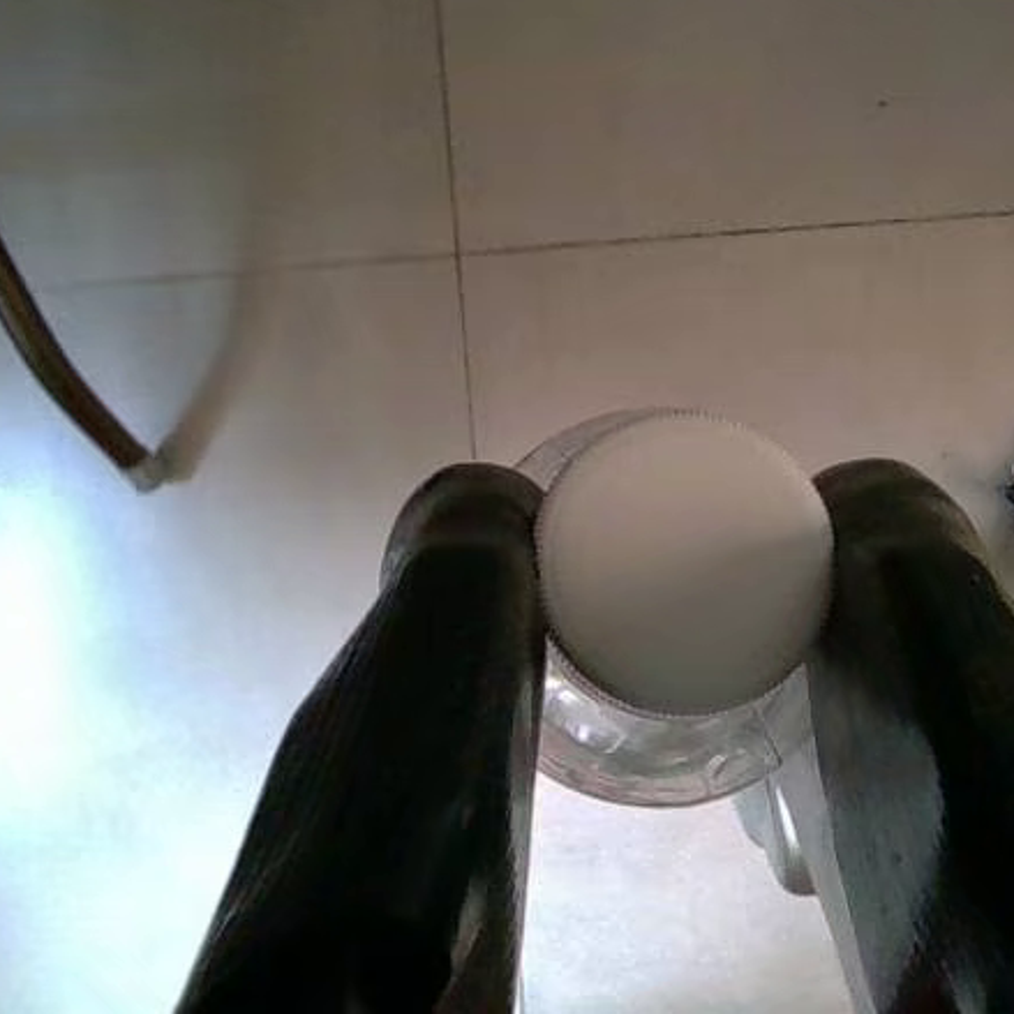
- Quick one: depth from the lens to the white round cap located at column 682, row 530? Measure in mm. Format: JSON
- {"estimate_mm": 85}
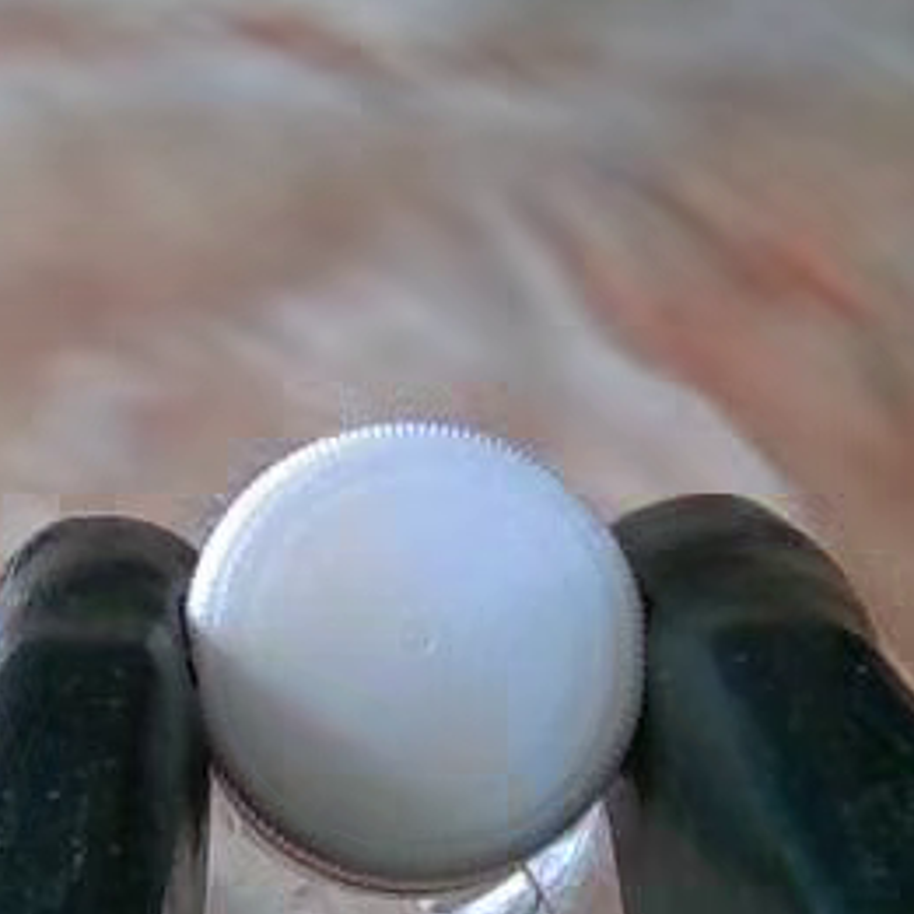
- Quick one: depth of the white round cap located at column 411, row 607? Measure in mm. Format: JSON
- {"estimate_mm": 86}
